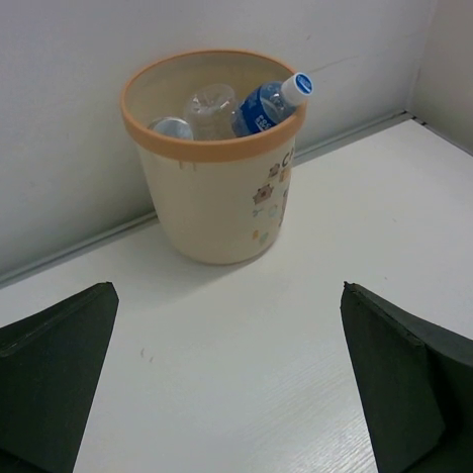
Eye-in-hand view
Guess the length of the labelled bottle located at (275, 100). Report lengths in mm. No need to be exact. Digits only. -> 105
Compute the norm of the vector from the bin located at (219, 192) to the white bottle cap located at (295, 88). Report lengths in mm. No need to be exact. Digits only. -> 152
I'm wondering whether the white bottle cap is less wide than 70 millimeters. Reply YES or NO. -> YES
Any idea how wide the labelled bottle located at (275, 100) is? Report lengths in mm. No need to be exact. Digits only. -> 51
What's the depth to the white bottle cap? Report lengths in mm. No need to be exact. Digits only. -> 447
